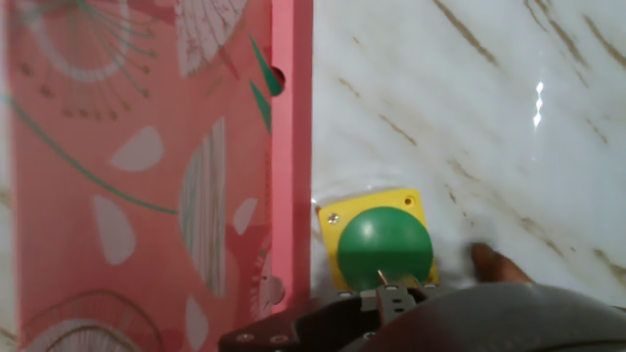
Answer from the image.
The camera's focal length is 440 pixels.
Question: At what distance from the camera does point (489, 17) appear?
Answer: It's roughly 360 mm from the lens.

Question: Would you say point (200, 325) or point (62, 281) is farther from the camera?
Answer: I think point (200, 325).

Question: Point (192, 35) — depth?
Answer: Depth: 232 mm.

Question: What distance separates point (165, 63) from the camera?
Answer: Its depth is about 213 mm.

